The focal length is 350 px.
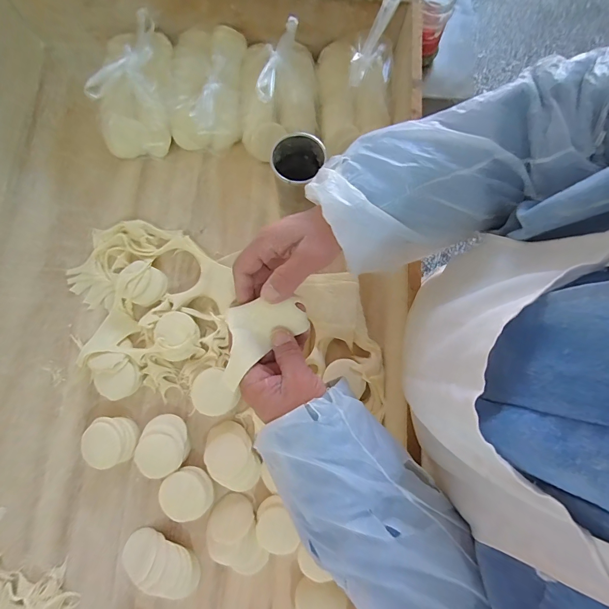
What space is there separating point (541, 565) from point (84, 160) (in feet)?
2.38

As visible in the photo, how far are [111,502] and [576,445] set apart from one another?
21.39 inches

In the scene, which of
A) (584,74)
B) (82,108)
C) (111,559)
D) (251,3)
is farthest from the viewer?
(82,108)

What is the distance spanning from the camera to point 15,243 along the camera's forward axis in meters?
0.54

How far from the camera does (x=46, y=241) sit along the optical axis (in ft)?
1.78

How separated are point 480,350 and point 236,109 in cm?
51.6

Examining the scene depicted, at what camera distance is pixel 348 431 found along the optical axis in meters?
0.28

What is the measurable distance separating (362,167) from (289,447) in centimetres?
24.3

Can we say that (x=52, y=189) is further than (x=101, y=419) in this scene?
Yes

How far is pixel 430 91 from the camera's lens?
2.108ft

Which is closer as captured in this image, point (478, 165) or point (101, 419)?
point (478, 165)

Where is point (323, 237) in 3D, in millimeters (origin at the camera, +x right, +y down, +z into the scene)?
(16, -57, 299)

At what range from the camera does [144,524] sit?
1.568ft

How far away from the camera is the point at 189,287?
544 millimetres

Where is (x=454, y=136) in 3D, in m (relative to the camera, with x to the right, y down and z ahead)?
(0.122, -0.136, 0.284)

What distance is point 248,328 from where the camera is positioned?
31.4 centimetres

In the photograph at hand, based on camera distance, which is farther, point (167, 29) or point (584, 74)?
point (167, 29)

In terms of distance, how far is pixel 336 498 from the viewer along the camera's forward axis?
26.0 centimetres

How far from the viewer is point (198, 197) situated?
0.57 metres

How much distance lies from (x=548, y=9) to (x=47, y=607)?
258.3cm

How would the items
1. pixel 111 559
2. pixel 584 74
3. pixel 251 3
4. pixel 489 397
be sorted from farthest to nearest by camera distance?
pixel 251 3, pixel 111 559, pixel 584 74, pixel 489 397

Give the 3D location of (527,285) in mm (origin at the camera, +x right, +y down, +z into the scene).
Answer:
(141, -12, 221)

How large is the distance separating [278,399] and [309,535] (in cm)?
11.1
